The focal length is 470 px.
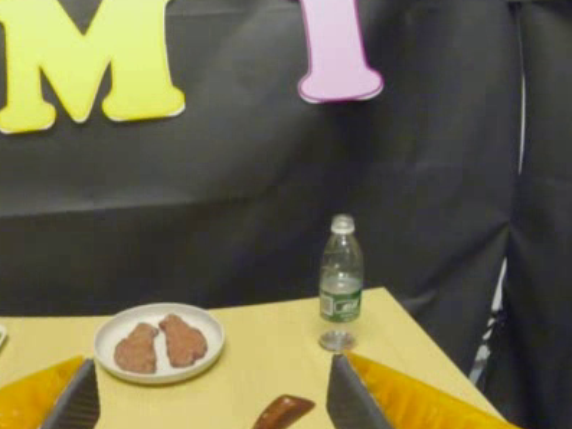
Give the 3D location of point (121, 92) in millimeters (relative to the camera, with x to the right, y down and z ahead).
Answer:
(-291, -248, 770)

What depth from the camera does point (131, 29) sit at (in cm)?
74.8

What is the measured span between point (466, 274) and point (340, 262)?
56.6 cm

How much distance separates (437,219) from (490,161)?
7.67 inches

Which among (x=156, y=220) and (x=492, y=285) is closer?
(x=156, y=220)

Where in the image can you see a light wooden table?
[281,376]

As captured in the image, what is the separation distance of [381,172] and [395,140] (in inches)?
3.10

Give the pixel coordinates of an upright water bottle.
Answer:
[340, 282]

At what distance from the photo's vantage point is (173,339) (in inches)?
26.42

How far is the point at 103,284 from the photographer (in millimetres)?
832

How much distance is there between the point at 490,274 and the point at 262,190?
62.0 cm

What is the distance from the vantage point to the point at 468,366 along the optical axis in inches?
44.44

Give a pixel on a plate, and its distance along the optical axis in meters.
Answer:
[159,343], 0.666 meters

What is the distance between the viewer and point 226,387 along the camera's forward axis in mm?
577

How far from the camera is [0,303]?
0.785 m

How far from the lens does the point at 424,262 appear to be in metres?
1.005

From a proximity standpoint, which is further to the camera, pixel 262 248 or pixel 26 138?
pixel 262 248

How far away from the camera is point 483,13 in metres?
0.887

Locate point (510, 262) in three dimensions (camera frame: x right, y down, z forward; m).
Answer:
(0.544, 0.137, 1.020)
